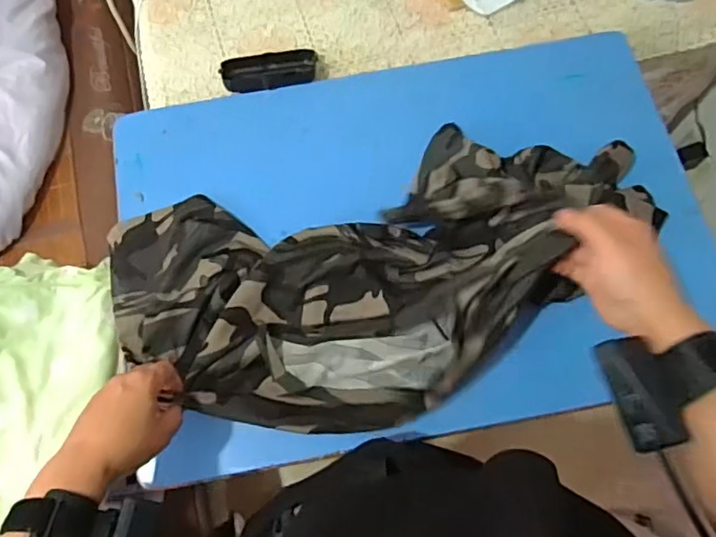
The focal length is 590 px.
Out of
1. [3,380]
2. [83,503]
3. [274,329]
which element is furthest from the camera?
[3,380]

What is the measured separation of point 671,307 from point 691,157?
0.747 m

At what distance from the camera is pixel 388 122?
2.244 feet

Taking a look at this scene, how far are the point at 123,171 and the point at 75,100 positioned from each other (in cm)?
54.7

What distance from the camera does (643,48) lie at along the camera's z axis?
0.755 metres

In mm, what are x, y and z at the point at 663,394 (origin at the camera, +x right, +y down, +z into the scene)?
(193, 80, 397)

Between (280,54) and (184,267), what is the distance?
0.282 meters

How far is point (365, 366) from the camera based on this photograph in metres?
0.567

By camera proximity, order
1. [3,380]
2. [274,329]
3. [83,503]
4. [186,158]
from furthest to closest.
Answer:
[3,380] → [186,158] → [274,329] → [83,503]

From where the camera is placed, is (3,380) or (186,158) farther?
(3,380)

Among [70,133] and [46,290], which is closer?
[46,290]

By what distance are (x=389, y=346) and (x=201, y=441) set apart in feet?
0.657

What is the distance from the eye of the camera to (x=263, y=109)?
26.79 inches

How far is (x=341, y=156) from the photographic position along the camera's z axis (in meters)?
0.677

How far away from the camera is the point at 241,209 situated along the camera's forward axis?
628mm

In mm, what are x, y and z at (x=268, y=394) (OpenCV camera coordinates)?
(-87, 119, 561)

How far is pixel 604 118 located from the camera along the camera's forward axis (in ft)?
2.137

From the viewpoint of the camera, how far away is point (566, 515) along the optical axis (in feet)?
1.214

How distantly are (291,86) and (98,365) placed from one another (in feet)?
1.384

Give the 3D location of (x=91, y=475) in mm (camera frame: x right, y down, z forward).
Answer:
(-185, 143, 403)

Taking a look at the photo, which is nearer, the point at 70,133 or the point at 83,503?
the point at 83,503

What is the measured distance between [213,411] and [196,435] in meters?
0.058

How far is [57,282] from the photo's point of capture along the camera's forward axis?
2.482 feet
